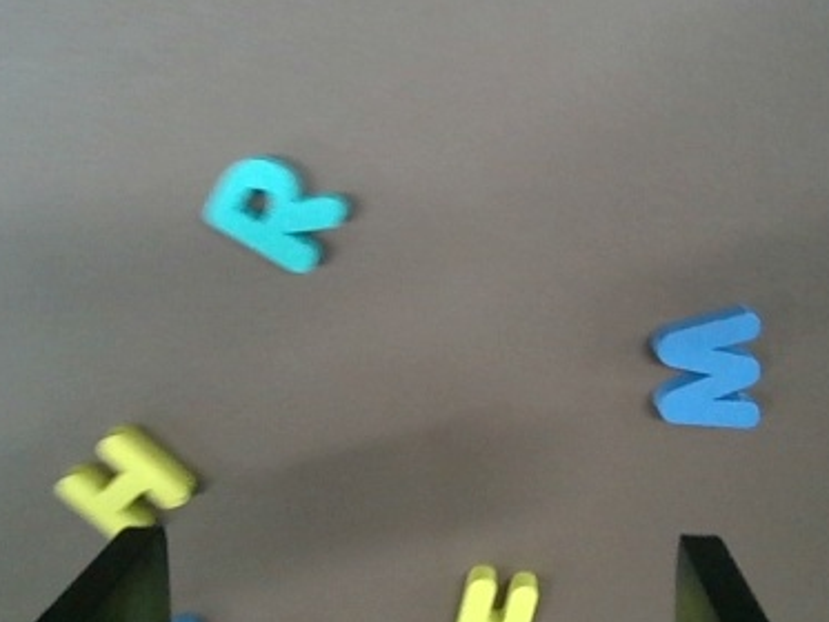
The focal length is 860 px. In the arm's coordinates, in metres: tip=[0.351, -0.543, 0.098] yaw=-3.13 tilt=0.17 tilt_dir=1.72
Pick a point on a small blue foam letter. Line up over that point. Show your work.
Small blue foam letter: at (272, 227)
Where the gripper would land: (436, 359)
Offset right in the image ≈ -0.045 m
Offset up in the image ≈ 0.046 m
Image right, in the arm's axes = (cos(yaw), sin(yaw)) = (cos(-3.13), sin(-3.13)) = (-1.000, -0.012)
Image up, in the arm's axes = (-sin(yaw), cos(yaw)) = (0.012, -1.000)
Move = offset right × image right + offset up × image up = -0.045 × (-1.000, -0.012) + 0.046 × (0.012, -1.000) = (0.046, -0.045) m
Goal = tip + move = (0.351, -0.543) + (0.046, -0.045) = (0.397, -0.588) m
Length of the move = √(0.046² + (-0.045)²) = 0.064 m
Lined up before moving (within 0.02 m)? 0.064 ≥ 0.02, so no
